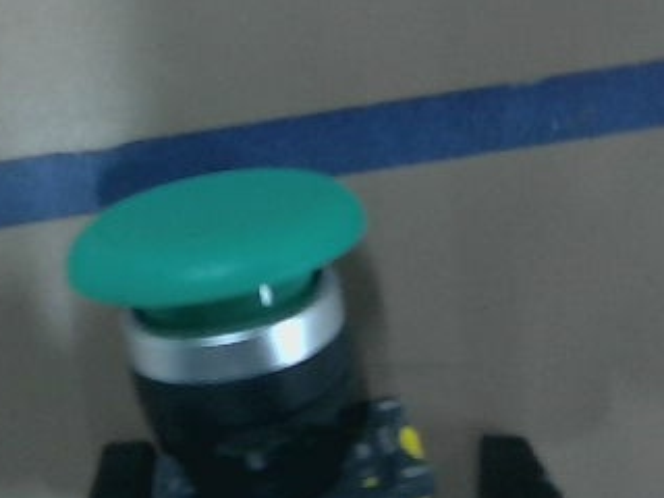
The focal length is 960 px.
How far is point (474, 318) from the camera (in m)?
0.15
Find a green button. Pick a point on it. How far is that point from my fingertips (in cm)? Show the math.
Where the fingertips would meet: at (314, 492), depth ≈ 16.0 cm
Green button: at (231, 237), depth ≈ 11.2 cm
Forward = object depth − fingertip depth = 11.2 − 16.0 = -4.8 cm
Right of the fingertips ≈ -1.3 cm
Down from the fingertips ≈ -4.7 cm
Straight-line distance = √(forward² + right² + down²) = √((-4.8)² + (-1.3)² + (-4.7)²) = 6.8 cm
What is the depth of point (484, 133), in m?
0.14
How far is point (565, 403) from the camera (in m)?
0.15
